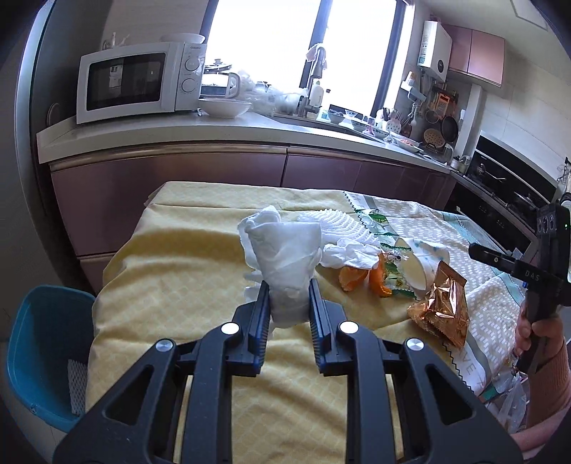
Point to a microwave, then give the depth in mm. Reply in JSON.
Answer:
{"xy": [136, 80], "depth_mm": 438}

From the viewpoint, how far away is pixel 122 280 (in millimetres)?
178

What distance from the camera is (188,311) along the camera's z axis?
0.596 ft

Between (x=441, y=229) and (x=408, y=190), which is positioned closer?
(x=441, y=229)

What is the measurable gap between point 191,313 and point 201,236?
0.099 m

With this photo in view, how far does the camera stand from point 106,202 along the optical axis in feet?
1.468

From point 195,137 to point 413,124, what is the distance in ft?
5.719

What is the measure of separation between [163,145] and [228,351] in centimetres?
54.8

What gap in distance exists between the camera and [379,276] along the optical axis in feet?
0.816

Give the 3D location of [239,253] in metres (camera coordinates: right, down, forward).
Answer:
(-0.056, 0.027, 0.254)

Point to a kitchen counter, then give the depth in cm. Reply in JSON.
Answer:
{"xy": [232, 132], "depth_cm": 52.7}

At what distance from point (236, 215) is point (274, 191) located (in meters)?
0.122

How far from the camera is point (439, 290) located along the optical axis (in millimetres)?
221

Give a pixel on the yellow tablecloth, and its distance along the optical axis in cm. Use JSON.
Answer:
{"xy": [171, 271], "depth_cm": 21.2}

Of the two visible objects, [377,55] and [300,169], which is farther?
[377,55]

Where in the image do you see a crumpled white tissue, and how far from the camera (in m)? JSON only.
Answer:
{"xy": [282, 257], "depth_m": 0.110}

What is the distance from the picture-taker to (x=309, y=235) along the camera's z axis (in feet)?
0.391

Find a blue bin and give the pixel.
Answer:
[39,353]

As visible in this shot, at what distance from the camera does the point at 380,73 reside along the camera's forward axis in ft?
4.378

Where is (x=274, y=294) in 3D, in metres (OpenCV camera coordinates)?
(-0.007, 0.032, 0.107)

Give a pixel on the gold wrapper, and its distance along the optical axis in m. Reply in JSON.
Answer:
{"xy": [443, 307], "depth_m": 0.203}

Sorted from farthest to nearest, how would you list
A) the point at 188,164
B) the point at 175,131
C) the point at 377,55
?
the point at 377,55 → the point at 188,164 → the point at 175,131

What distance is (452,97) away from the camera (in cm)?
137.5
